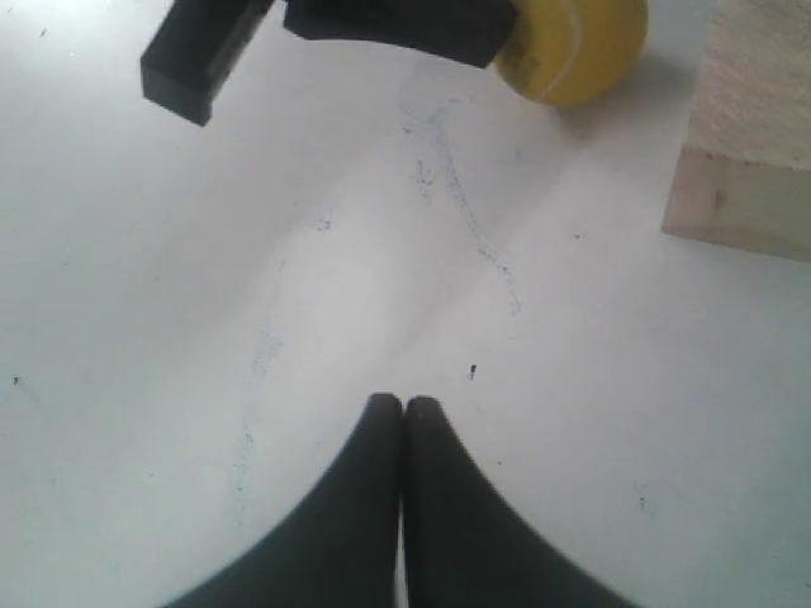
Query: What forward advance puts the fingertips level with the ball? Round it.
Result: To be level with the ball, the gripper must still advance 13 cm.
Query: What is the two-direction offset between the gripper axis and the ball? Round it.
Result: Along its own axes, the gripper should go toward the ball by 6 cm to the right and 7 cm up.
